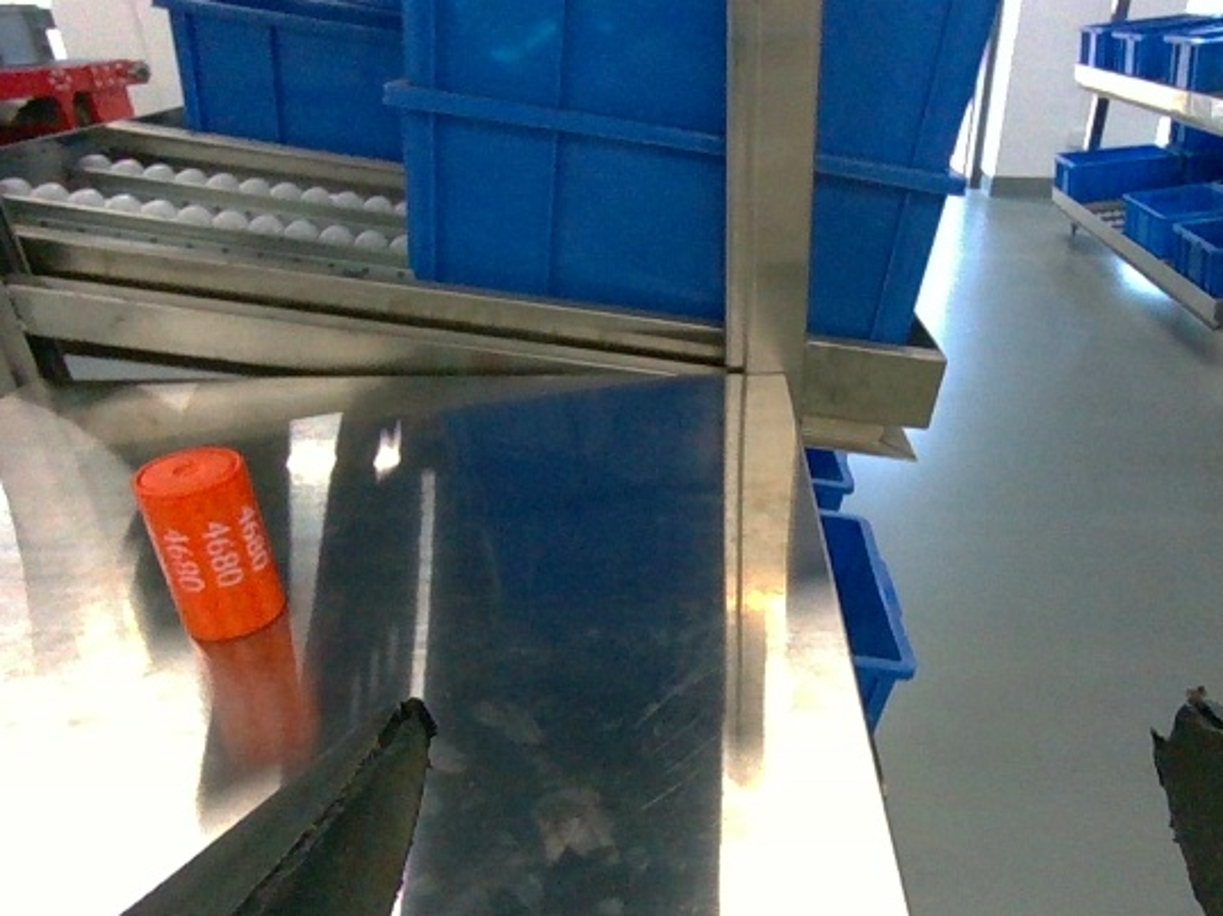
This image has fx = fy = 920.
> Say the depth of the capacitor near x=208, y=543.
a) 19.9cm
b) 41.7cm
b) 41.7cm
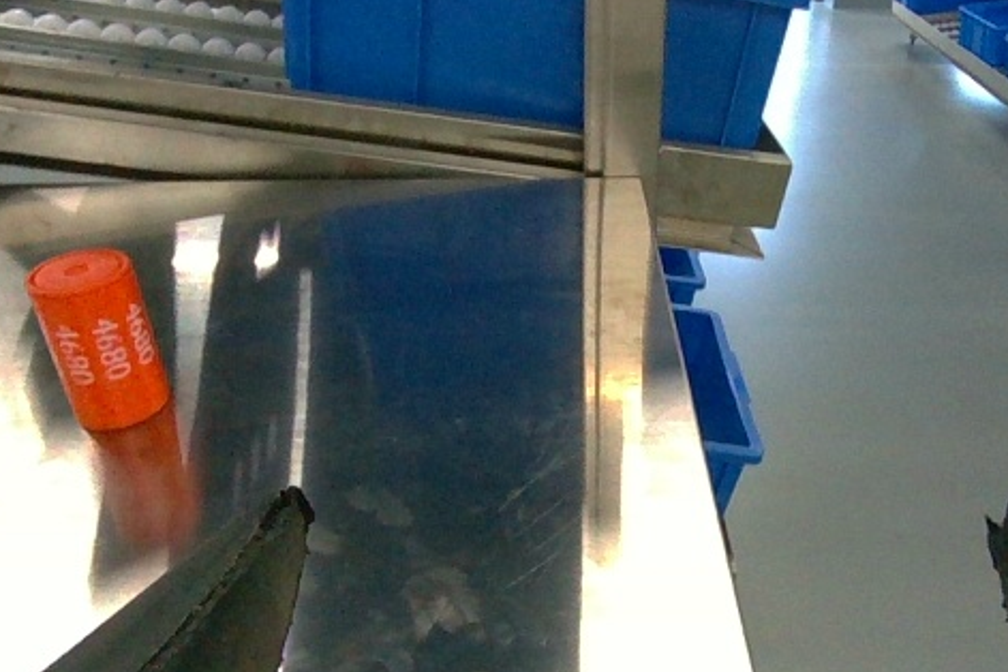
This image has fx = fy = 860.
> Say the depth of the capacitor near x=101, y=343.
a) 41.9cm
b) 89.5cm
a) 41.9cm
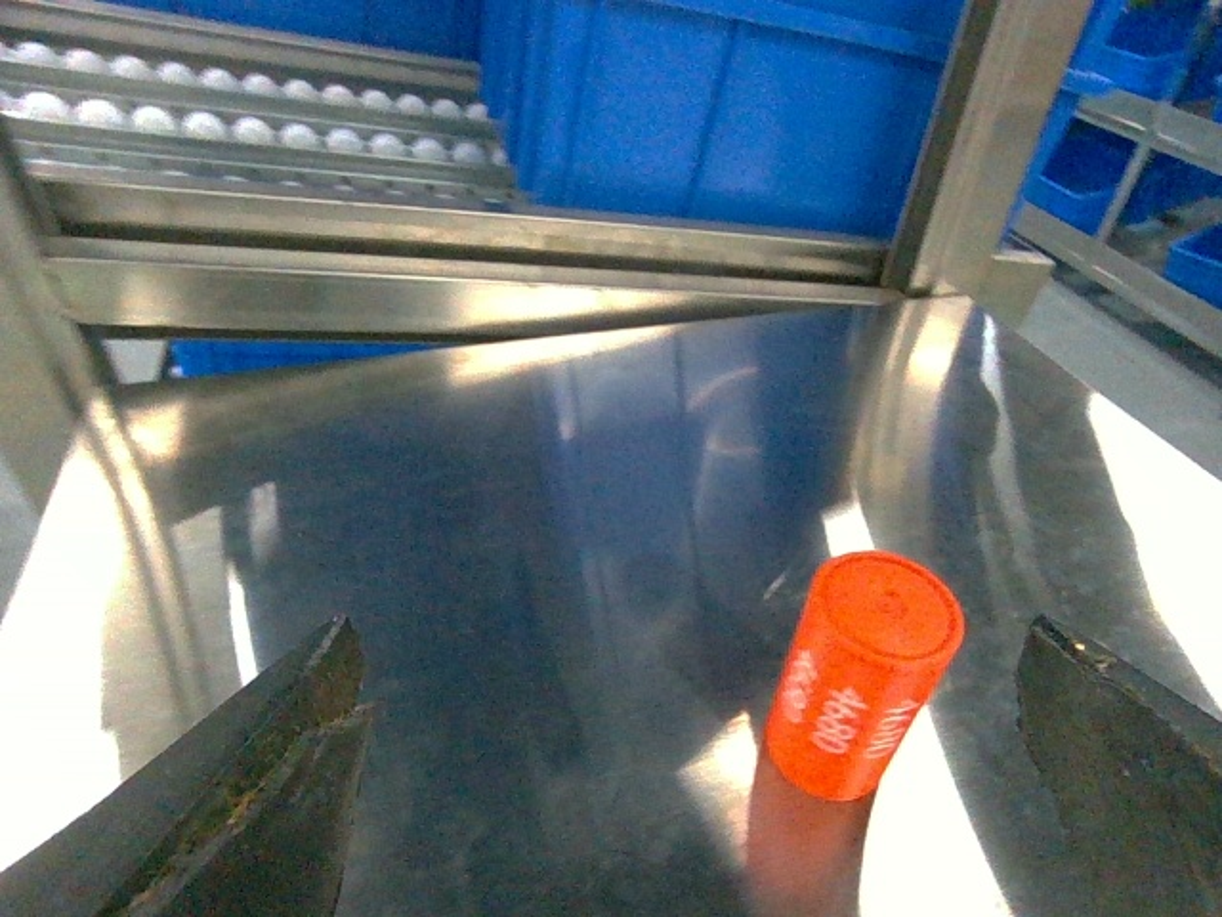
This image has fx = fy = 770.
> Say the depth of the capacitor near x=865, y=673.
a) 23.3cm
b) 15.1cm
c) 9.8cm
a) 23.3cm
